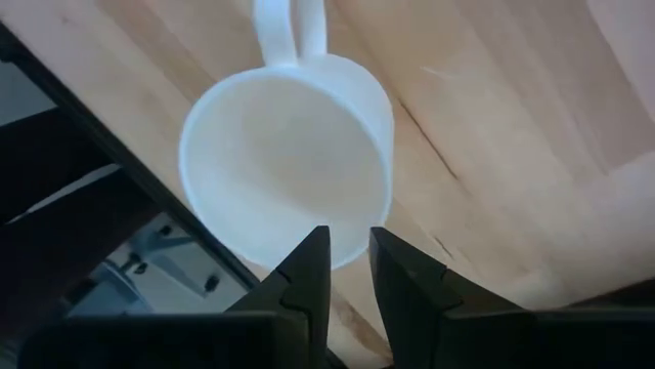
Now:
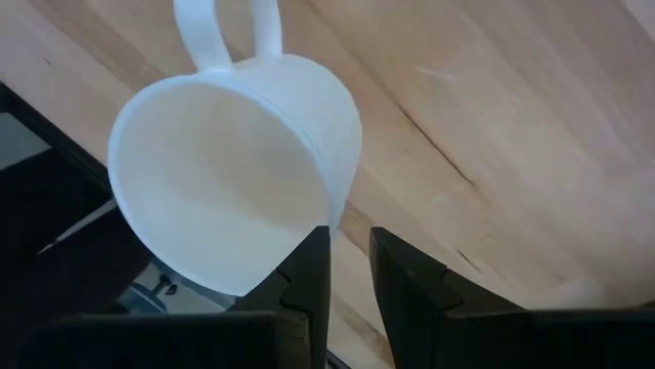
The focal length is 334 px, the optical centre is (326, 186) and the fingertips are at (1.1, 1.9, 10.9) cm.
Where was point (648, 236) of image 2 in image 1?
[600, 236]
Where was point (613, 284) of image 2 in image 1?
[567, 277]
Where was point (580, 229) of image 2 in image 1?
[546, 226]
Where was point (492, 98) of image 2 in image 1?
[482, 101]
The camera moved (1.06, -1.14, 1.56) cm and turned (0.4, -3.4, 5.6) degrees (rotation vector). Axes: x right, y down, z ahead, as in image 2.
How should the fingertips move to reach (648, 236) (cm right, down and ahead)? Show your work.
Same point in image 1: (600, 236)
Lens distortion: small
With the camera's turn undone = (600, 236) rotated by (-0.4, 3.4, -5.6) degrees = (639, 212)
Disparity in y = 212 - 236 = -24 px
Pixels from centre = 212 - 186 = 26 px
Depth = (focal length × move down - pixels from centre × move ahead) / disparity = (334 × (-1.14) - 26 × 1.56) / (-24) = (-380.76 - 40.56) / (-24) = -421.32 / (-24) = 17.6 cm
Right of the camera ≈ 17.2 cm
Down from the camera ≈ 2.6 cm
Offset = (right, down, depth) - fingertips = (17.2, 2.6, 17.6) - (1.1, 1.9, 10.9) = (16.1, 0.7, 6.7) cm
Between the fingers? no
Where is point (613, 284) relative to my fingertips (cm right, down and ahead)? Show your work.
Same point in image 1: (567, 277)
Lens distortion: small
With the camera's turn undone = (567, 277) rotated by (-0.4, 3.4, -5.6) degrees = (607, 258)
Disparity in y = 258 - 284 = -26 px
Pixels from centre = 258 - 186 = 72 px
Depth = (focal length × move down - pixels from centre × move ahead) / disparity = (334 × (-1.14) - 72 × 1.56) / (-26) = (-380.76 - 112.32) / (-26) = -493.08 / (-26) = 19.0 cm
Right of the camera ≈ 16.6 cm
Down from the camera ≈ 5.6 cm
Offset = (right, down, depth) - fingertips = (16.6, 5.6, 19.0) - (1.1, 1.9, 10.9) = (15.5, 3.7, 8.1) cm
Between the fingers? no
